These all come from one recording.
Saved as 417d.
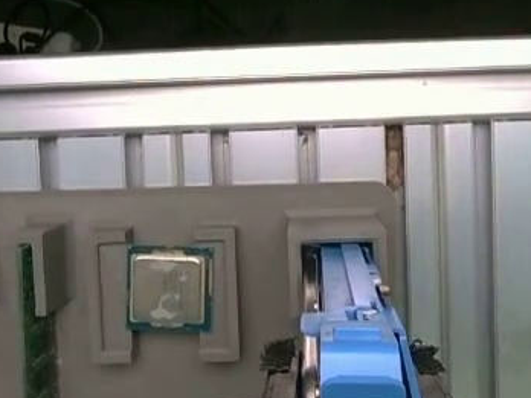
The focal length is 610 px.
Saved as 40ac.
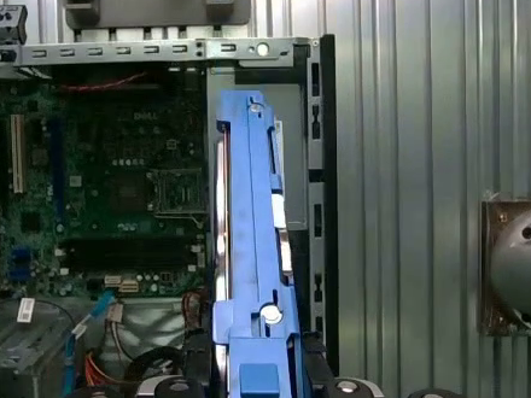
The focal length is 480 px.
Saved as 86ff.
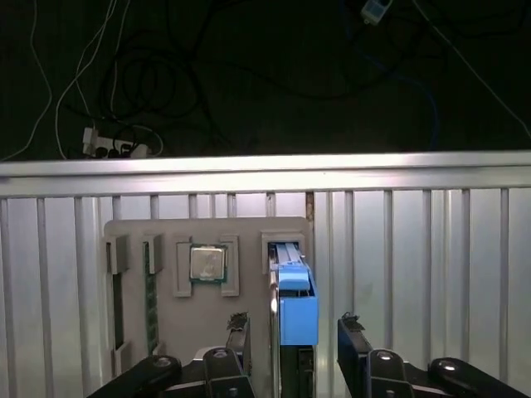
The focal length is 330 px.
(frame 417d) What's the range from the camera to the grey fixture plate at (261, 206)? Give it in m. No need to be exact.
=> ~0.27 m.
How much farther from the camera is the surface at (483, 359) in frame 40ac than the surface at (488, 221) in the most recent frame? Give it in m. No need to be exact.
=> 0.26 m.
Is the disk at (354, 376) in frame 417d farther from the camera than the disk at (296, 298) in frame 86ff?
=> No.
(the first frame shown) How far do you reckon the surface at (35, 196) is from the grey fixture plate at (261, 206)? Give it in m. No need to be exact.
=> ~0.10 m.
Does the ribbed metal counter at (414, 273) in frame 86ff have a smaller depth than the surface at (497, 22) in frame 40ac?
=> Yes.
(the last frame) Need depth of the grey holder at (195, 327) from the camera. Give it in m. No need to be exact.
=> ~0.33 m.
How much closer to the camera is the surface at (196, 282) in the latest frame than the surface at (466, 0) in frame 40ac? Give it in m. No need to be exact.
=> 0.23 m.
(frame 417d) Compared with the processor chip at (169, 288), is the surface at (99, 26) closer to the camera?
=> No.
